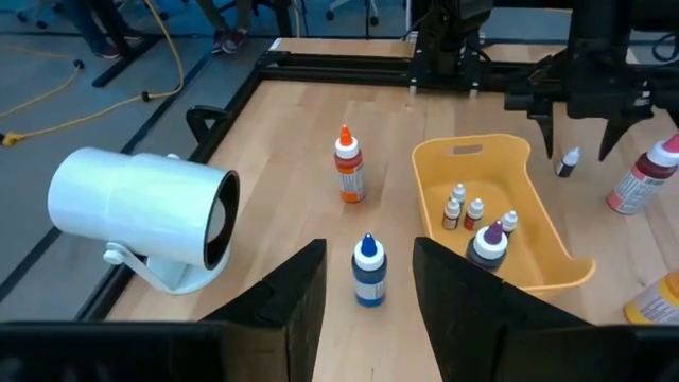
I'd like the distance from the camera to point [52, 39]. A rough figure will do. 312 cm.
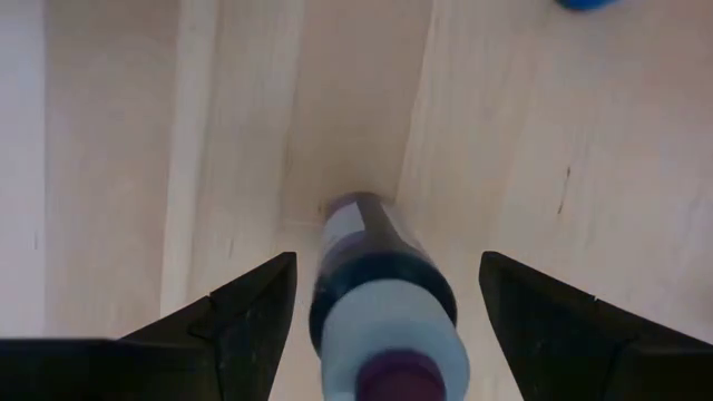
I'd like the distance from the camera to point [624, 243]. A rough figure will do. 17 cm.
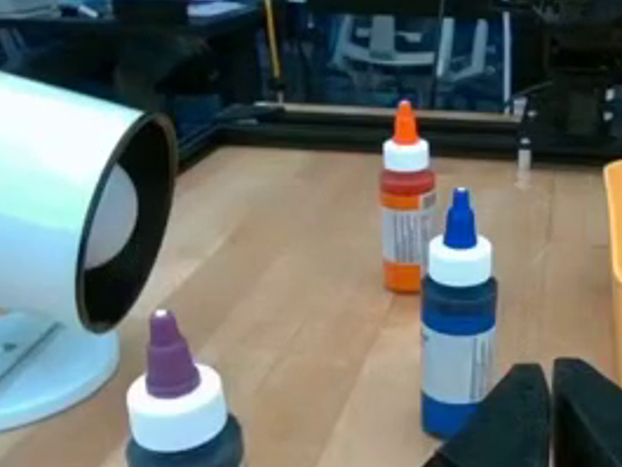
I'd like the distance from the camera to point [195, 428]. A rough figure will do. 22 cm.
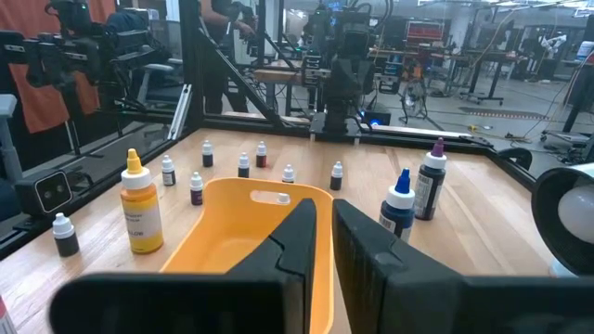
I'd like the distance from the camera to point [473, 57]. A rough figure will do. 387 cm.
